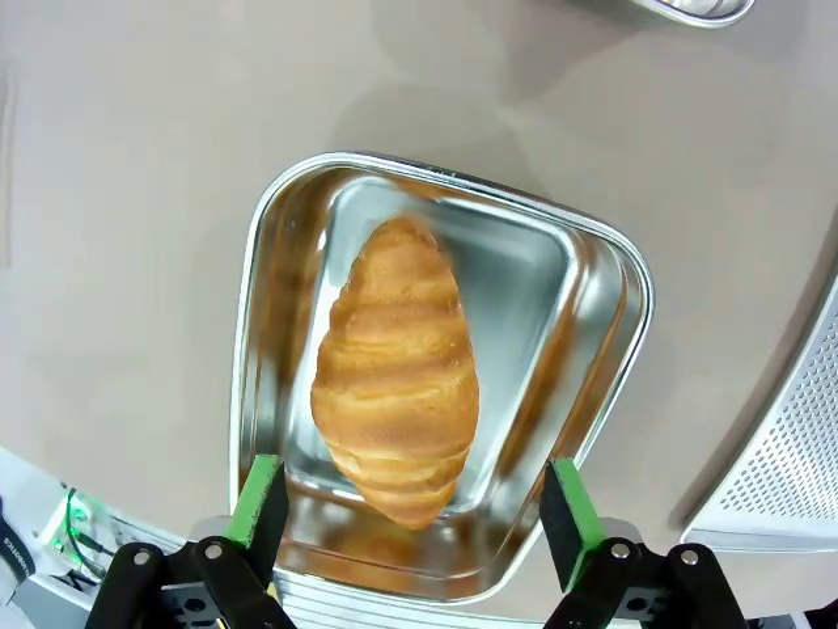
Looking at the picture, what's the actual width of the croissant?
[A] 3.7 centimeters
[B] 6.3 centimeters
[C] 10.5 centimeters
B
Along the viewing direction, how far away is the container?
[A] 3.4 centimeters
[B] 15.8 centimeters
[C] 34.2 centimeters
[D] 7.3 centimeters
B
